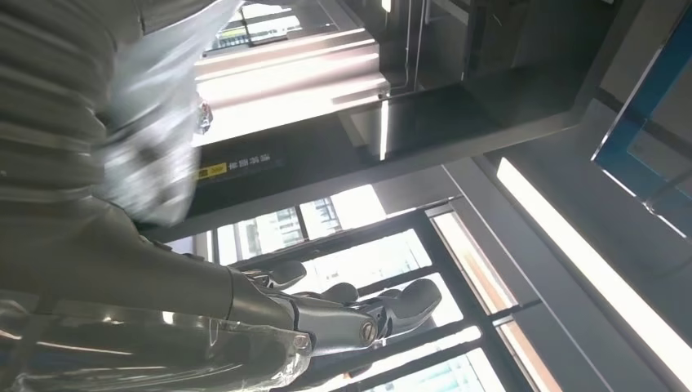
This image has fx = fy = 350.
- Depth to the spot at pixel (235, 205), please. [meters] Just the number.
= 0.456
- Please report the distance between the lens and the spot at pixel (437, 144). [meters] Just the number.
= 0.498
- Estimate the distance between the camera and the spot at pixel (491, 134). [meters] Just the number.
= 0.505
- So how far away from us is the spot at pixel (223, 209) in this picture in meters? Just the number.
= 0.453
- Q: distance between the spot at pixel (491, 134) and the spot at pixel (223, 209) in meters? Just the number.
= 0.387
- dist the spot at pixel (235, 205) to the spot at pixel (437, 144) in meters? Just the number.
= 0.290
